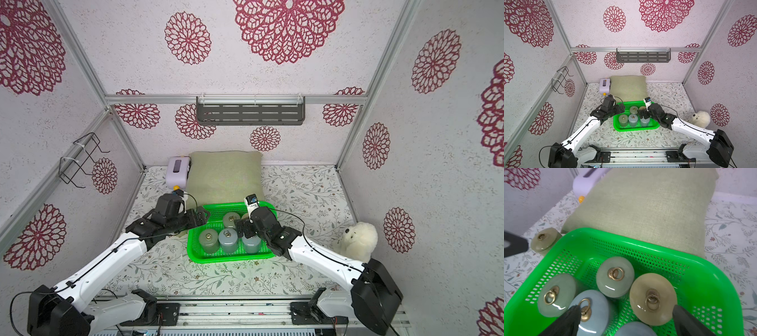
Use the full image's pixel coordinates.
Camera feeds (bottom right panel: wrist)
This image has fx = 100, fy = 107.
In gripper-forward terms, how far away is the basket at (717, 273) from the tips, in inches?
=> About 3 in.
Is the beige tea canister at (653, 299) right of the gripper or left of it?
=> Right.
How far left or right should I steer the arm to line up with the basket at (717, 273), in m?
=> 0.15 m to the right.
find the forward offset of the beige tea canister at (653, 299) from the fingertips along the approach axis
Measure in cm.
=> About 5 cm.
